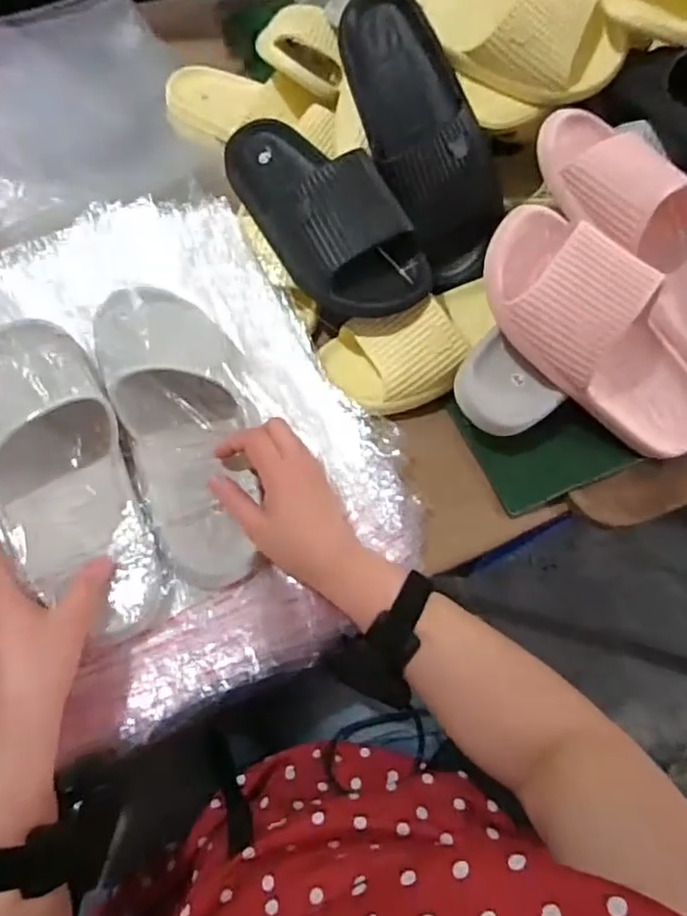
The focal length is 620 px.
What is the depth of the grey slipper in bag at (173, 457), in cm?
49.6
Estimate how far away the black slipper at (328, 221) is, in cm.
59.5
